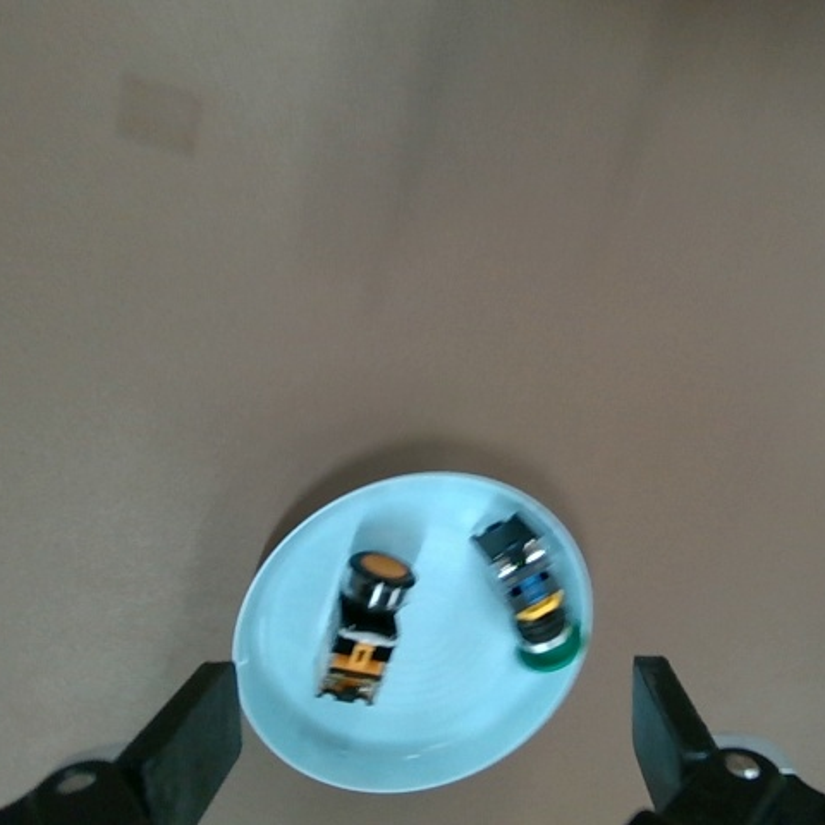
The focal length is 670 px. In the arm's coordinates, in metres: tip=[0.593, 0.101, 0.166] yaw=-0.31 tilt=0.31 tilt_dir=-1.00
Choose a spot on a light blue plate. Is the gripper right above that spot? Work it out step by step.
Light blue plate: at (286, 722)
Spot straight below the gripper: (372, 451)
Gap right in the picture: about -0.056 m
Gap up in the picture: about -0.143 m
Picture right, in the arm's axes = (cos(yaw), sin(yaw)) = (cos(-0.31), sin(-0.31)) = (0.952, -0.305)
Picture up, in the arm's axes = (-sin(yaw), cos(yaw)) = (0.305, 0.952)
Move = gap right * picture right + gap up * picture up = -0.056 * (0.952, -0.305) + (-0.143) * (0.305, 0.952) = (-0.097, -0.119) m
Goal = tip + move = (0.593, 0.101) + (-0.097, -0.119) = (0.496, -0.018) m
Distance to move = sqrt((-0.097)^2 + (-0.119)^2) = 0.154 m
Lined up (within 0.02 m)? 0.154 >= 0.02, so no
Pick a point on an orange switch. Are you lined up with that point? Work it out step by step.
Orange switch: at (365, 623)
Spot straight below the gripper: (372, 451)
Gap right in the picture: about -0.012 m
Gap up in the picture: about -0.072 m
Picture right, in the arm's axes = (cos(yaw), sin(yaw)) = (cos(-0.31), sin(-0.31)) = (0.952, -0.305)
Picture up, in the arm's axes = (-sin(yaw), cos(yaw)) = (0.305, 0.952)
Move = gap right * picture right + gap up * picture up = -0.012 * (0.952, -0.305) + (-0.072) * (0.305, 0.952) = (-0.033, -0.065) m
Goal = tip + move = (0.593, 0.101) + (-0.033, -0.065) = (0.560, 0.036) m
Distance to move = sqrt((-0.033)^2 + (-0.065)^2) = 0.073 m
Lined up (within 0.02 m)? 0.073 >= 0.02, so no
